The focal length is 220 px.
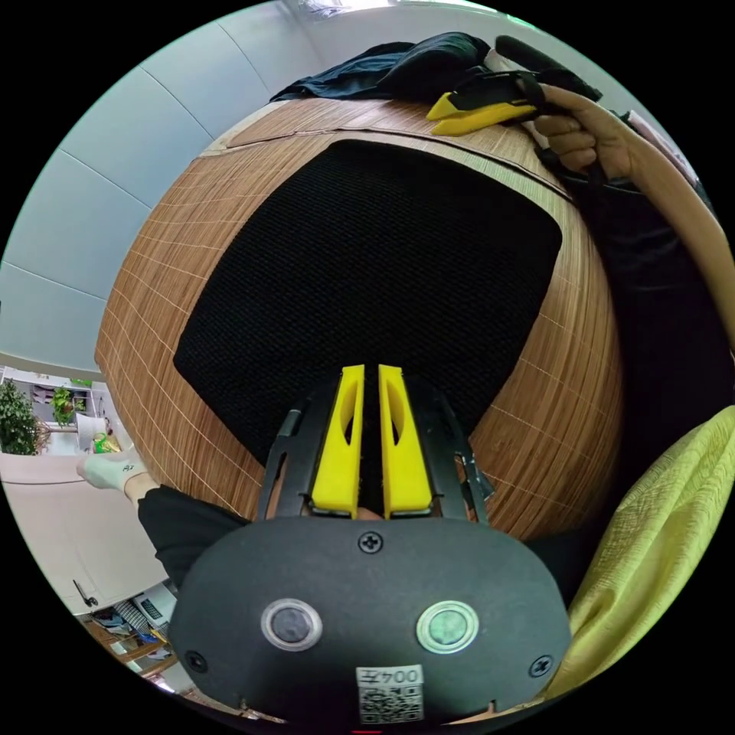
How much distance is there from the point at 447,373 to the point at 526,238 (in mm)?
153

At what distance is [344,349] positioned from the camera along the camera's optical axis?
0.17m

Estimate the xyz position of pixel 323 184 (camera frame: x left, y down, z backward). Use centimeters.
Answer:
(5.1, -20.3, -17.6)

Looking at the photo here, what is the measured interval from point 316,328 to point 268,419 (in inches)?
3.64

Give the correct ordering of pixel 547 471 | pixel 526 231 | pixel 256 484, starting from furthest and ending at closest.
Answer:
pixel 256 484
pixel 547 471
pixel 526 231

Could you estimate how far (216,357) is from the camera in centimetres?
18.3

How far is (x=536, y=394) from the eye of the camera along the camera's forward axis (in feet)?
0.64

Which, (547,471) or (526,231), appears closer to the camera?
(526,231)

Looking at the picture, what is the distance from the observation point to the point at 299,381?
0.17m

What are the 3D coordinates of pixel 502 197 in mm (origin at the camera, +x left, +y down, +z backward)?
(-133, -178, -149)

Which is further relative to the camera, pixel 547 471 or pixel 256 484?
pixel 256 484

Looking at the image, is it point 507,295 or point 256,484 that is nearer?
point 507,295

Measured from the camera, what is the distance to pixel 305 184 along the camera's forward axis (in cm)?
17.8

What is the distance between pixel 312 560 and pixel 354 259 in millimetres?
192

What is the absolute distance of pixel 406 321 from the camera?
0.532 ft

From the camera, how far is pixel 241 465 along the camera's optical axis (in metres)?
0.24

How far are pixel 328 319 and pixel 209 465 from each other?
288mm

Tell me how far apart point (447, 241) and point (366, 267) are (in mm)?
74

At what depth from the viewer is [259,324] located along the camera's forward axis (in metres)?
0.18

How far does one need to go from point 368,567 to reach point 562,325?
0.29 m

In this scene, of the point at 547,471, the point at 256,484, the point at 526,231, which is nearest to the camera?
the point at 526,231

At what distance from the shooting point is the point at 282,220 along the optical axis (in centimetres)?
17.9

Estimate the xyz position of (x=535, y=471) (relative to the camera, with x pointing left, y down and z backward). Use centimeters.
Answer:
(-19.0, 11.2, -19.1)
